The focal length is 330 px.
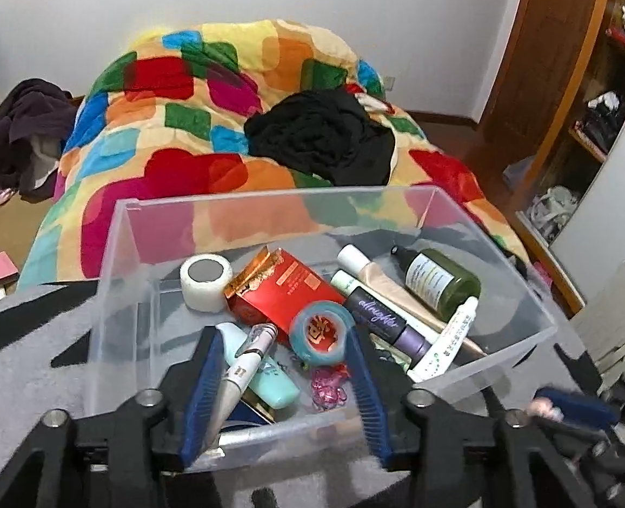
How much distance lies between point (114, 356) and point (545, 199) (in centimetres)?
169.9

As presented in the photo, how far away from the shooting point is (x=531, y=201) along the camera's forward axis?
135.1cm

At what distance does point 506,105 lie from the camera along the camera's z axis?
186.4 centimetres

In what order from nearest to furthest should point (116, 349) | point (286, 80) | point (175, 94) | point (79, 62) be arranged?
point (116, 349) < point (175, 94) < point (286, 80) < point (79, 62)

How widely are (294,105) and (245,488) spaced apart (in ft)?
2.323

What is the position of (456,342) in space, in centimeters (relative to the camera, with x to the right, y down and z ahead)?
(9.3, 5.6, 19.5)

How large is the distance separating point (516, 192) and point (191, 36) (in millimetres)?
1458

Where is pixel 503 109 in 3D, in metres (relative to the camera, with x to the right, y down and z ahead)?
(1.364, -1.001, 1.907)

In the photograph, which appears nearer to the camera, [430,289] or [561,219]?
[430,289]

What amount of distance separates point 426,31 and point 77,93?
1981 millimetres

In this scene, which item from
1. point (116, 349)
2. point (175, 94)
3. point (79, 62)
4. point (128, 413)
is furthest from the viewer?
point (79, 62)

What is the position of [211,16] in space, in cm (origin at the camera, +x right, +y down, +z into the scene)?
(-45.3, -111.8, 121.7)

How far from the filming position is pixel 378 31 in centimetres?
154.6

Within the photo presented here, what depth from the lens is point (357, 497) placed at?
5.82 inches

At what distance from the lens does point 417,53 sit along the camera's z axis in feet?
5.635

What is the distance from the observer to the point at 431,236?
0.284 m

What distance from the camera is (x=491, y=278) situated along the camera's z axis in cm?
22.1

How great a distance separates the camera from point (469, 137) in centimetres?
212.0

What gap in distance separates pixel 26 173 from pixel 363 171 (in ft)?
2.692

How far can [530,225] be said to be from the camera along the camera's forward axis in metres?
1.331

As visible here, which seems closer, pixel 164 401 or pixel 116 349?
pixel 164 401

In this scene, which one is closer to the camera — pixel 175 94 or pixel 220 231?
pixel 220 231

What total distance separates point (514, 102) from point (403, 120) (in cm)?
167.2
